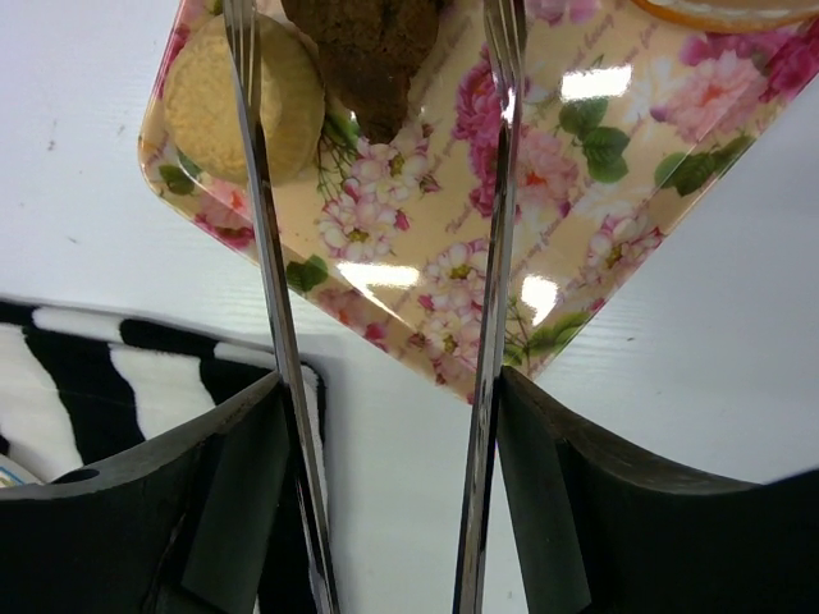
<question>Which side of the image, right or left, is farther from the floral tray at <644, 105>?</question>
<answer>Left</answer>
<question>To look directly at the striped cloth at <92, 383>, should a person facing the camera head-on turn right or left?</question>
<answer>Right</answer>
